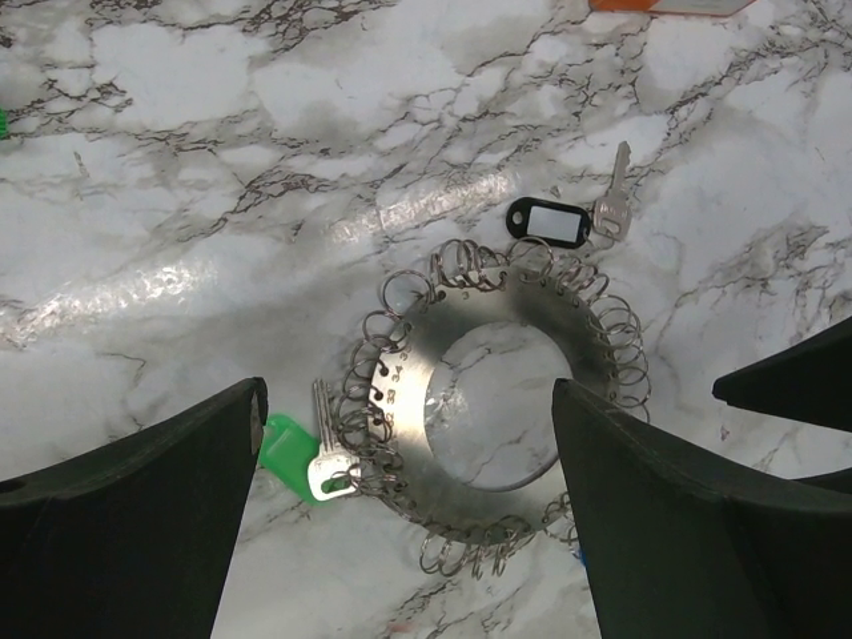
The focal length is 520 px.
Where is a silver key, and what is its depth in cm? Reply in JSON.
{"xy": [336, 462], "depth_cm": 23.5}
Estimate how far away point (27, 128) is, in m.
0.194
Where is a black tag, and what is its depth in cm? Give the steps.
Location: (563, 225)
Edges: (545, 240), (552, 202)
Size in the image = √((552 − 545)² + (240 − 202)²) = 39 px
Physical size ≈ 1.9 cm
Distance from the camera = focal length × physical size / size in the image = 520 × 1.9 / 39 = 25.3 cm
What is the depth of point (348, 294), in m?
0.237
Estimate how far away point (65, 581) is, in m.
0.068
